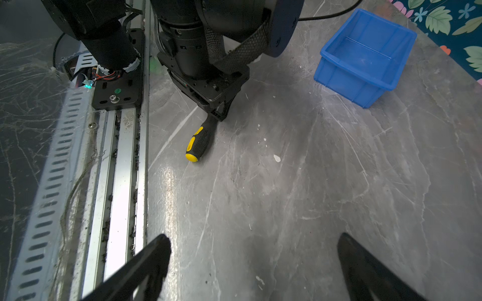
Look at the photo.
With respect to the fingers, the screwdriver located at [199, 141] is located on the left.
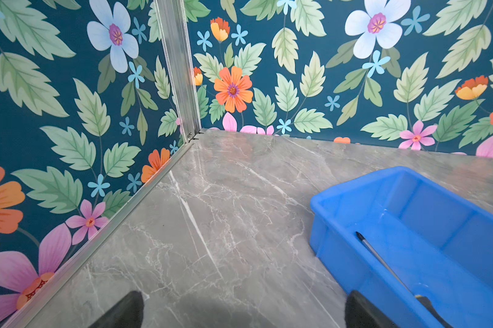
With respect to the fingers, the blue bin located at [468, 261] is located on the right.
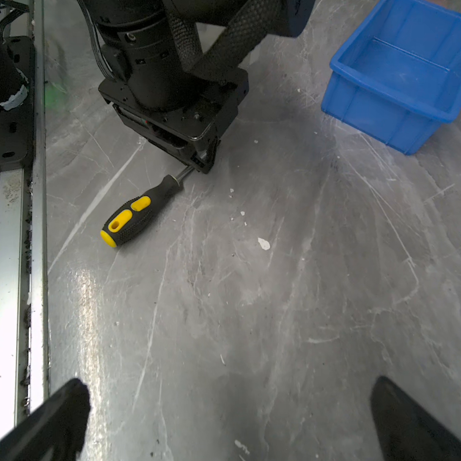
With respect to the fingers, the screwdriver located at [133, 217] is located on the left.
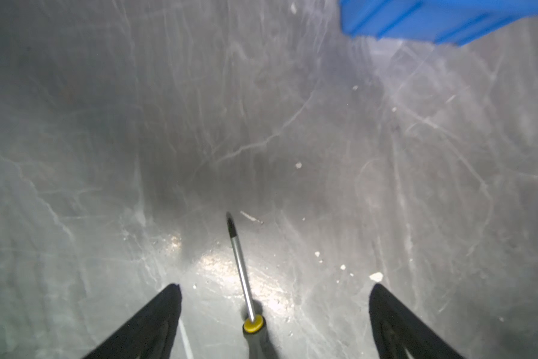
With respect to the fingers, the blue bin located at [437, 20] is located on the right.
